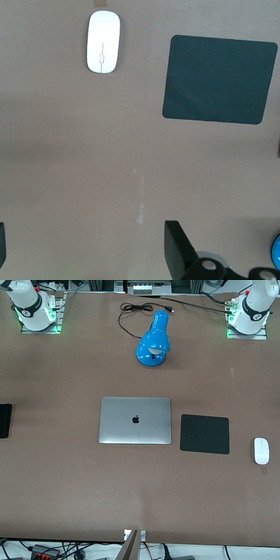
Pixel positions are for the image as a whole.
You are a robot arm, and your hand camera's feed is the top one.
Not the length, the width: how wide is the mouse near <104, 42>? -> 2.4 in
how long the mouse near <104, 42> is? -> 4.5 in
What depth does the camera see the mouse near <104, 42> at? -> 20.0 in
